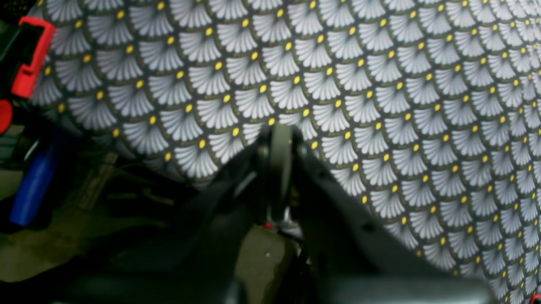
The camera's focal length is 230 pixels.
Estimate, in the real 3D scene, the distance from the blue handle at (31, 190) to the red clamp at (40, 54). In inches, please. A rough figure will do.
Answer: around 4 inches
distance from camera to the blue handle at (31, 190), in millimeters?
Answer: around 178 millimeters
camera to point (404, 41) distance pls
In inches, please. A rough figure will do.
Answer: around 8 inches
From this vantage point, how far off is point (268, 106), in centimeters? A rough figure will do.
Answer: around 18 centimeters
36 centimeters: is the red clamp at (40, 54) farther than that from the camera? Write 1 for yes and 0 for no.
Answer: 0
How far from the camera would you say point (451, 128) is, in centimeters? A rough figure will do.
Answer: around 20 centimeters
